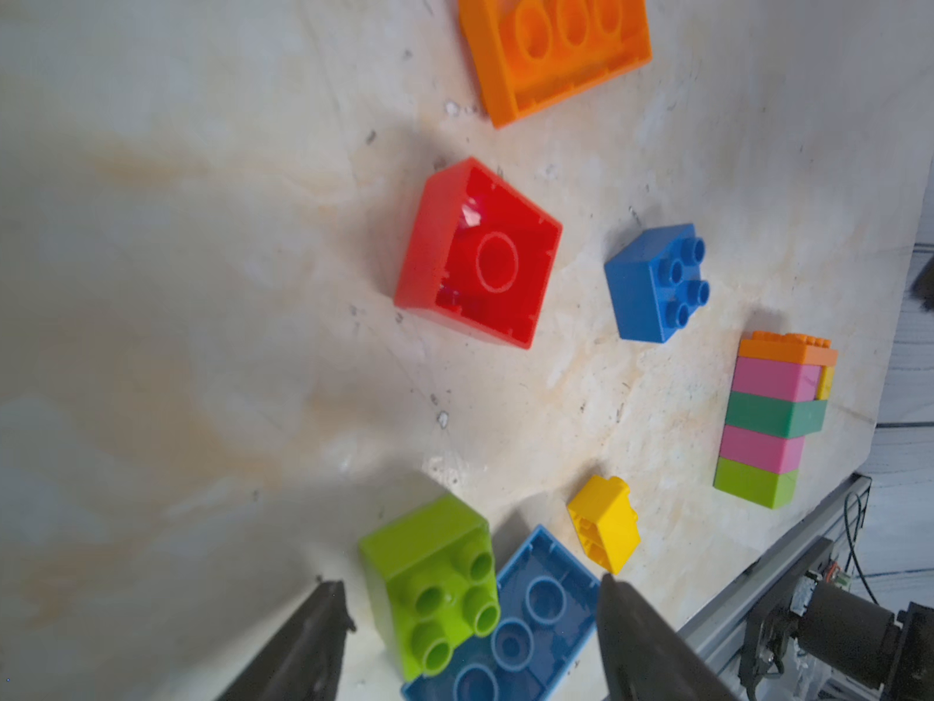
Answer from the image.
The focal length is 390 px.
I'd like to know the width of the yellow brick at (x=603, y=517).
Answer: About 1.0 in
